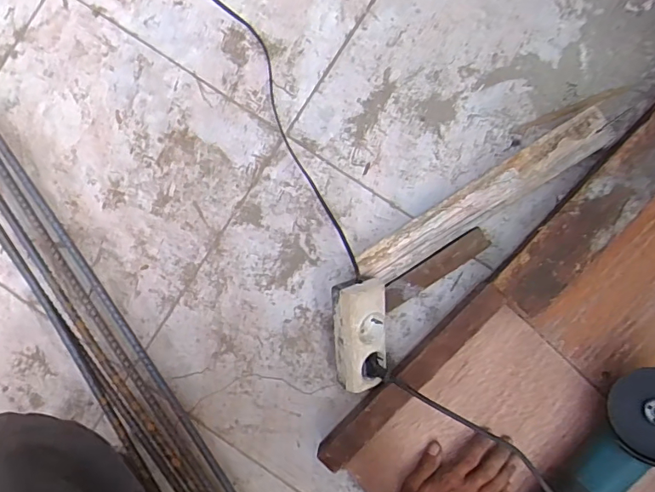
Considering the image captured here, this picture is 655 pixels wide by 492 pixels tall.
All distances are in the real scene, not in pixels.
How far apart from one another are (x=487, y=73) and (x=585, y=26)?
0.146m

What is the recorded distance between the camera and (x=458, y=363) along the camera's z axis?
623 millimetres

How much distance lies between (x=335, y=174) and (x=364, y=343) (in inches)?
9.25

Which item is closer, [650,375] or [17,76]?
[650,375]

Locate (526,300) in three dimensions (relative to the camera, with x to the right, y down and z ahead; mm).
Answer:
(242, 66, 586)

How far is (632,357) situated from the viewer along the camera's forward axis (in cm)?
61.3

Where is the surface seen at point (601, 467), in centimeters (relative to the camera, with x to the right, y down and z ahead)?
(32.7, 26.4, 57.2)

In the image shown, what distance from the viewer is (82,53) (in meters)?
0.685

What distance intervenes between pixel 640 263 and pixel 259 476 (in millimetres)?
585

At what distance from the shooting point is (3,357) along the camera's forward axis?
68.7 cm

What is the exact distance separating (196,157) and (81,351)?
300 mm

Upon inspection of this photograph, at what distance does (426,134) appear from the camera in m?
0.661

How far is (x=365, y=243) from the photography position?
0.654m

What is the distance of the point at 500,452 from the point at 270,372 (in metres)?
0.315

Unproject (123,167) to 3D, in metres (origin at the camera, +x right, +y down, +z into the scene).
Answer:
(-0.288, -0.111, 0.679)

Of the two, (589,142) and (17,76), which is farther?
(17,76)

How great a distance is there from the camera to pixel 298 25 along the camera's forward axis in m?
0.672

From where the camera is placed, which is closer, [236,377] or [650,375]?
[650,375]

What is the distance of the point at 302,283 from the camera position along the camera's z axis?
66.5 cm

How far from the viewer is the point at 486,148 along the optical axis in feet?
2.157

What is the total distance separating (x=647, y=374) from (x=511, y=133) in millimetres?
342
